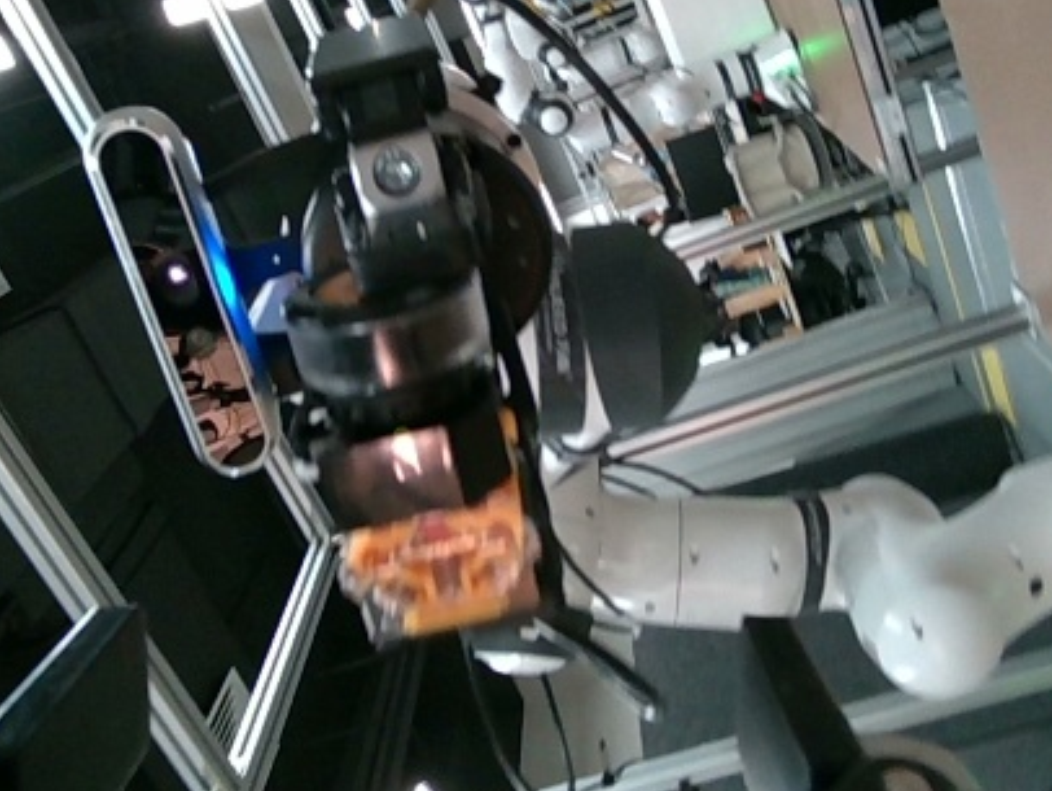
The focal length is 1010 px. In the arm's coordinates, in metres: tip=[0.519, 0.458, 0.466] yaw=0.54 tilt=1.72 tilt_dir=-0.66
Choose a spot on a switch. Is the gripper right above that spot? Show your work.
Switch: pixel (444, 574)
Spot straight below the gripper: right of the picture
Gap right in the picture ≈ 0.002 m
Gap up in the picture ≈ -0.016 m
Picture right, in the arm's axes = (cos(yaw), sin(yaw)) = (cos(0.54), sin(0.54)) = (0.858, 0.514)
Picture up, in the arm's axes = (-sin(yaw), cos(yaw)) = (-0.514, 0.858)
Move = gap right × picture right + gap up × picture up = 0.002 × (0.858, 0.514) + (-0.016) × (-0.514, 0.858) = (0.010, -0.013) m
Goal = tip + move = (0.519, 0.458) + (0.010, -0.013) = (0.529, 0.445) m
Length of the move = √(0.010² + (-0.013)²) = 0.016 m
Lined up (within 0.02 m)? 0.016 < 0.02, so yes
